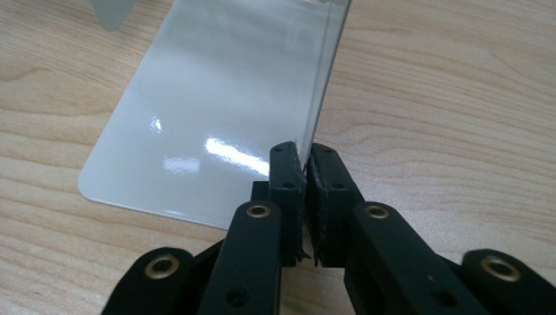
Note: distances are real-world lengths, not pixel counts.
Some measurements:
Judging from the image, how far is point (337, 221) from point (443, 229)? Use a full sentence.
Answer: Between point (337, 221) and point (443, 229), the distance is 60 mm.
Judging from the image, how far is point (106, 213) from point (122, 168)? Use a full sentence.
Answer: Between point (106, 213) and point (122, 168), the distance is 19 mm.
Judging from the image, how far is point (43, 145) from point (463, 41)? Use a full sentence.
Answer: Between point (43, 145) and point (463, 41), the distance is 214 mm.
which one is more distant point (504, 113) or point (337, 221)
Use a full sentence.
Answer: When point (504, 113) and point (337, 221) are compared by camera distance, the farther is point (504, 113).
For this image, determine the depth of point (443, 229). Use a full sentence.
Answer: From where the picture was taken, point (443, 229) is about 110 mm away.
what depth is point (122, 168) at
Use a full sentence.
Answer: In camera coordinates, point (122, 168) has a depth of 117 mm.
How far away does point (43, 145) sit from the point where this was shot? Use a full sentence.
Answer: Seen from the camera, point (43, 145) lies at a depth of 120 mm.
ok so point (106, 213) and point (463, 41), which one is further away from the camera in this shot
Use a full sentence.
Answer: Measured from the camera, the farther of point (106, 213) and point (463, 41) is point (463, 41).
